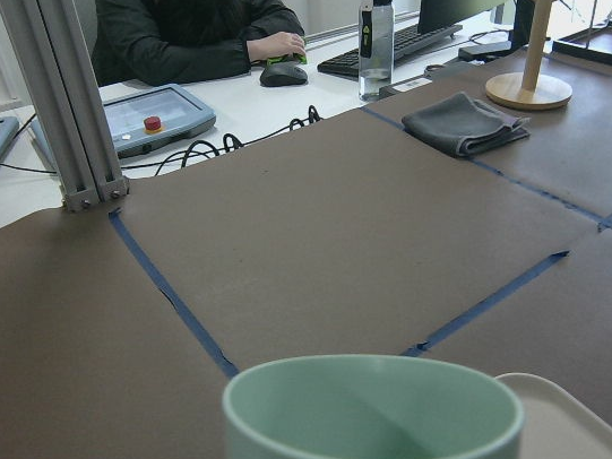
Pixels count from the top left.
> dist the point at [257, 18] to the point at [41, 34], in inches? Reply in plain English.
It comes to 37.8in.
> dist the point at [144, 214] to the point at [524, 93], in inches? Reply in plain English.
It comes to 22.9in.
> dist the point at [567, 308] to the point at [416, 388], in inches? Reply in plain English.
It comes to 12.7in.
> What's the depth of the point at [257, 18] in this frame, in inches? Reply in plain English.
About 54.0in from the camera.
> Is the separation between the point at [416, 388] and the camera under 14in?
yes
